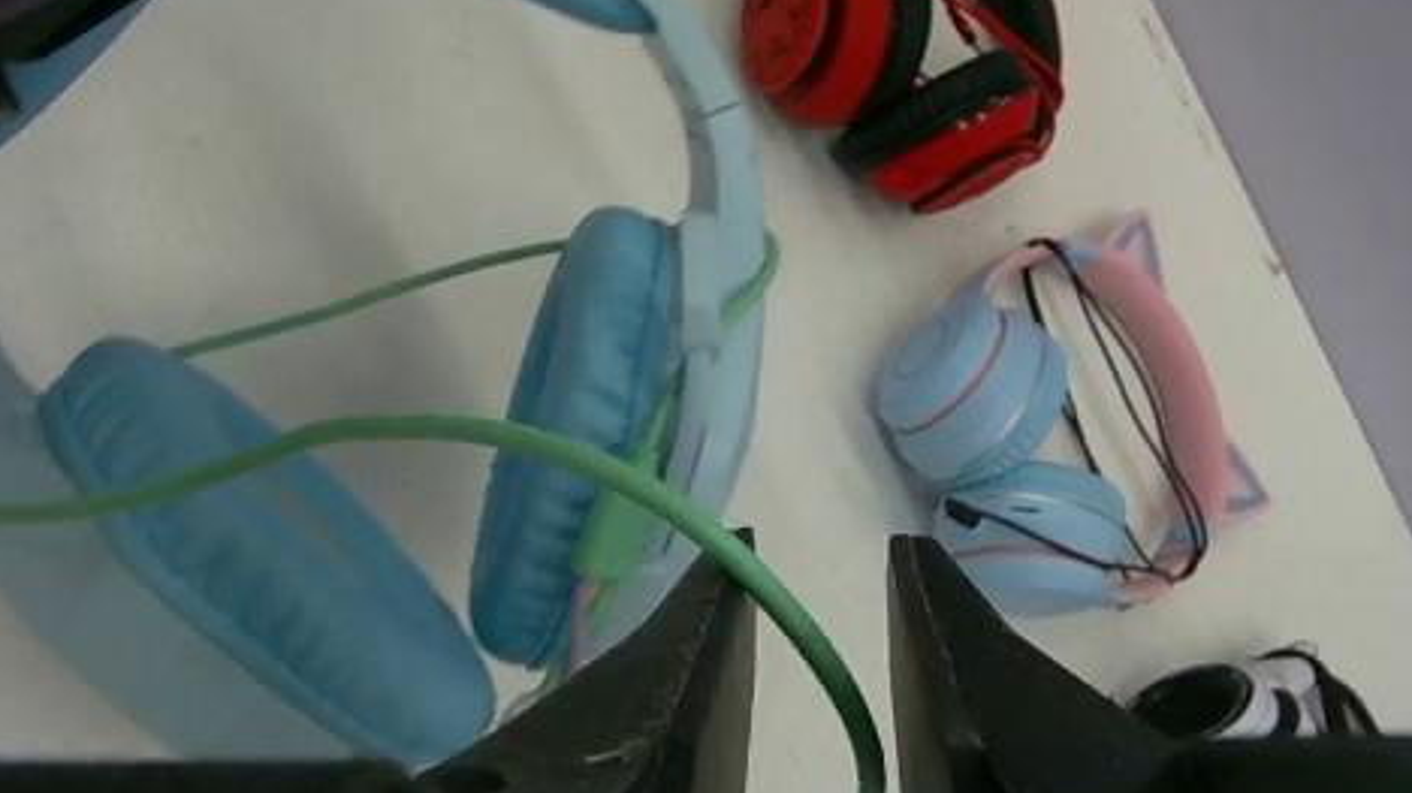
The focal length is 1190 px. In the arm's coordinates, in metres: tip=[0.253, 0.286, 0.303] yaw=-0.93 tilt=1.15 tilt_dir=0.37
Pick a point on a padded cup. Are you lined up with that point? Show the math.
Padded cup: at (273, 559)
Going straight down, the gripper lands at: (513, 585)
Error right in the image ~ -0.047 m
Error up in the image ~ 0.005 m
Image right, in the arm's axes = (cos(yaw), sin(yaw)) = (cos(-0.93), sin(-0.93)) = (0.598, -0.802)
Image up, in the arm's axes = (-sin(yaw), cos(yaw)) = (0.802, 0.598)
Move = error right * image right + error up * image up = -0.047 * (0.598, -0.802) + 0.005 * (0.802, 0.598) = (-0.024, 0.041) m
New position = tip + move = (0.253, 0.286) + (-0.024, 0.041) = (0.229, 0.327) m
Distance to move = sqrt((-0.024)**2 + 0.041**2) = 0.048 m
Lined up (within 0.02 m)? 0.048 >= 0.02, so no
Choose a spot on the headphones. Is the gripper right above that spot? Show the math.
Headphones: at (834, 31)
Going straight down, the gripper lands at: (513, 585)
Error right in the image ~ 0.155 m
Error up in the image ~ 0.228 m
Image right, in the arm's axes = (cos(yaw), sin(yaw)) = (cos(-0.93), sin(-0.93)) = (0.598, -0.802)
Image up, in the arm's axes = (-sin(yaw), cos(yaw)) = (0.802, 0.598)
Move = error right * image right + error up * image up = 0.155 * (0.598, -0.802) + 0.228 * (0.802, 0.598) = (0.276, 0.012) m
New position = tip + move = (0.253, 0.286) + (0.276, 0.012) = (0.529, 0.298) m
Distance to move = sqrt(0.276**2 + 0.012**2) = 0.276 m
Lined up (within 0.02 m)? 0.276 >= 0.02, so no
